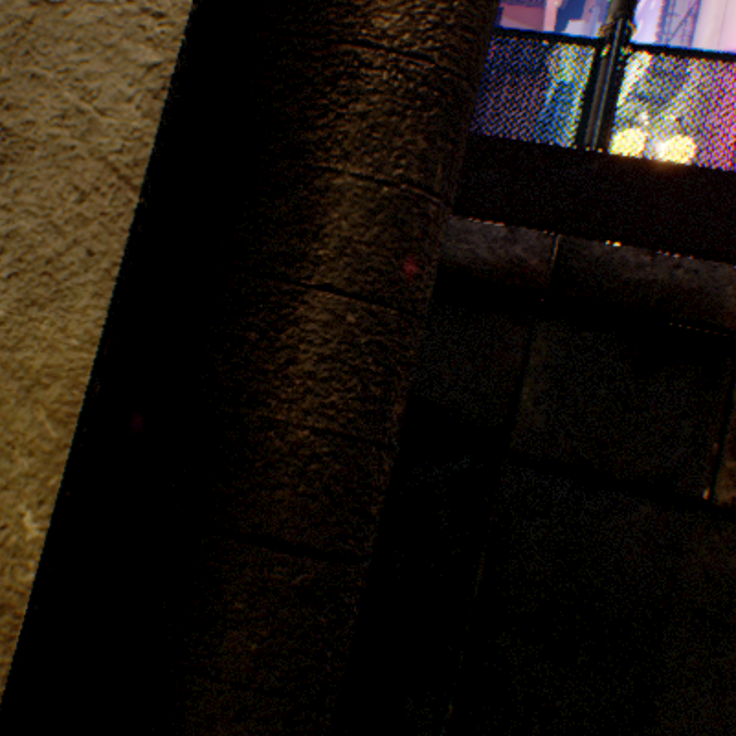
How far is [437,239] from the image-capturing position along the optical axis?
1.96 meters

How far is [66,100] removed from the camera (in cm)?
148

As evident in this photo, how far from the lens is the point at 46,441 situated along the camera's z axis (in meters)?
1.43

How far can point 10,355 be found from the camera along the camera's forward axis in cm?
145

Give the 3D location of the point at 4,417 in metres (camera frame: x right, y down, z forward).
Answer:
(-0.96, 0.13, 1.44)

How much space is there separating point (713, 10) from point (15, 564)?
761 inches

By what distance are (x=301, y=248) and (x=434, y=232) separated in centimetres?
44

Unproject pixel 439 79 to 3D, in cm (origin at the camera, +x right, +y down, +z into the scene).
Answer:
(22, -94, 189)

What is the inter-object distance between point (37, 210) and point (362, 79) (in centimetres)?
107

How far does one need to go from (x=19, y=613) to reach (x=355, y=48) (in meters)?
1.90

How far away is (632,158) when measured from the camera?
4.29 metres

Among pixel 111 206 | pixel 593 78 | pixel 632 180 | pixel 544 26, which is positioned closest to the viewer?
pixel 111 206

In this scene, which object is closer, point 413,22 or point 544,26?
point 413,22

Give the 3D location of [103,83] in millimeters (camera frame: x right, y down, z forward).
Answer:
(-723, -779, 1480)

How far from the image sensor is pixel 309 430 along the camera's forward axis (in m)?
1.80

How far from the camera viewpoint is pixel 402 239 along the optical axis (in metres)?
1.87

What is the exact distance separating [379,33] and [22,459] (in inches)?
65.4

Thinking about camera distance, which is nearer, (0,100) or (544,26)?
(0,100)

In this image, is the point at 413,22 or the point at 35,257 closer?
the point at 35,257

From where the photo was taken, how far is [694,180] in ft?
14.0

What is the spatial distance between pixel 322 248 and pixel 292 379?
1.37 ft

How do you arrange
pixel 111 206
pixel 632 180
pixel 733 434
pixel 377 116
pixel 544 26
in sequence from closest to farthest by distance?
pixel 111 206 < pixel 377 116 < pixel 733 434 < pixel 632 180 < pixel 544 26

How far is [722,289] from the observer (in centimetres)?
384
